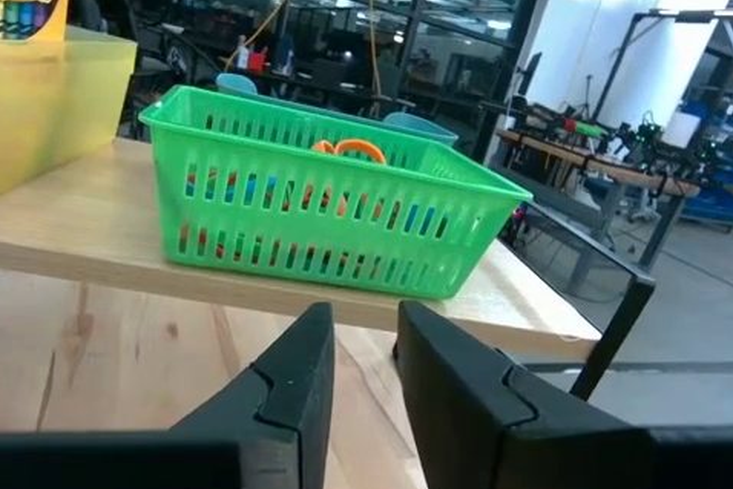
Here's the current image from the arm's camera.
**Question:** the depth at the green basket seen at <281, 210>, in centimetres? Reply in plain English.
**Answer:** The green basket seen at <281, 210> sits 19.2 centimetres from the camera.

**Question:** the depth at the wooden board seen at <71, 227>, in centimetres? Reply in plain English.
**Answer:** The wooden board seen at <71, 227> sits 21.5 centimetres from the camera.

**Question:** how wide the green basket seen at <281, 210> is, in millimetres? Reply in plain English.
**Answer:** The width of the green basket seen at <281, 210> is 135 millimetres.

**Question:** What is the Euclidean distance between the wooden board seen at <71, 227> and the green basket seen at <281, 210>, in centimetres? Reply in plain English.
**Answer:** The 3D distance between the wooden board seen at <71, 227> and the green basket seen at <281, 210> comes to 9.6 centimetres.

